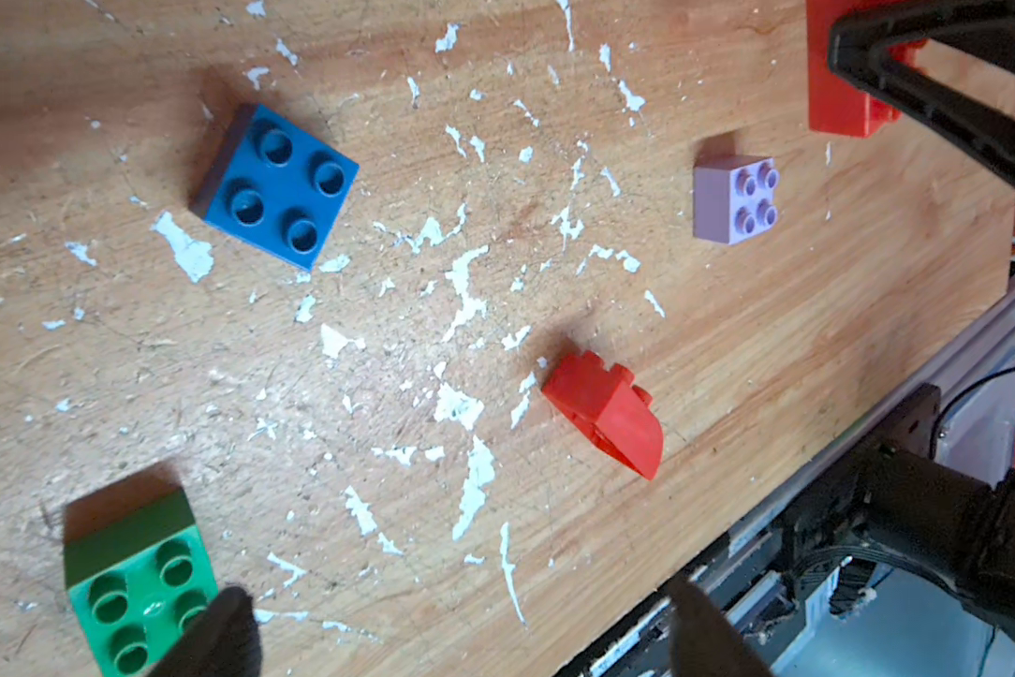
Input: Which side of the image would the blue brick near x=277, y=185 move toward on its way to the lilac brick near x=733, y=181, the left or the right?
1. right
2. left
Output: 1. right
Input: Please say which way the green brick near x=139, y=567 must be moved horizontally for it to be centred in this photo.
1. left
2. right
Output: 2. right
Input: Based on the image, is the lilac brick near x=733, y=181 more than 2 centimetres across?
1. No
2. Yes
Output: 2. Yes
